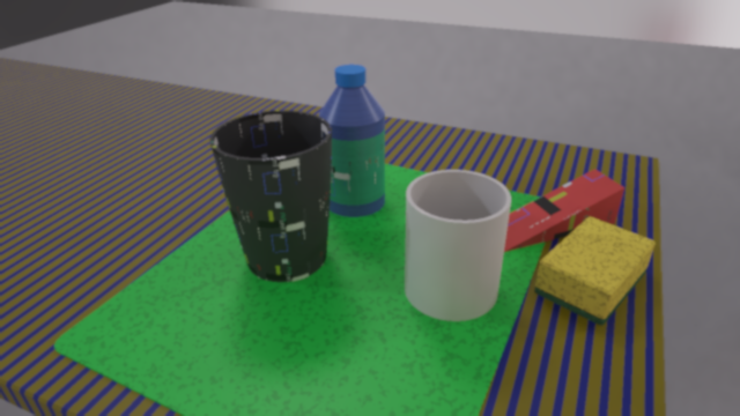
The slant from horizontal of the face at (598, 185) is 18 degrees.
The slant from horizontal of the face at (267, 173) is 87 degrees.
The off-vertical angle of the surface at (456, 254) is 0 degrees.
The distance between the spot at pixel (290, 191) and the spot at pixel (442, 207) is 5.2 inches.
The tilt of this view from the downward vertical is 58 degrees.
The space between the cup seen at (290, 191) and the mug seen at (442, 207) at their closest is 2.7 inches.
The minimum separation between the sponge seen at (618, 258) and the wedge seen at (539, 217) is 0.7 inches.
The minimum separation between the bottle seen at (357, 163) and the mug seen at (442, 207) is 2.7 inches.
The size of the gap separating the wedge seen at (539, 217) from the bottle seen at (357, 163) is 4.2 inches.
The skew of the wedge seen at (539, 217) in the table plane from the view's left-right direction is 20 degrees.
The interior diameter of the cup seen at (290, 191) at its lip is 3.7 inches.
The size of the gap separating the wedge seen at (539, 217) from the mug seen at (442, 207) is 1.3 inches.
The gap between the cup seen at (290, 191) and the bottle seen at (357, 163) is 1.4 inches.
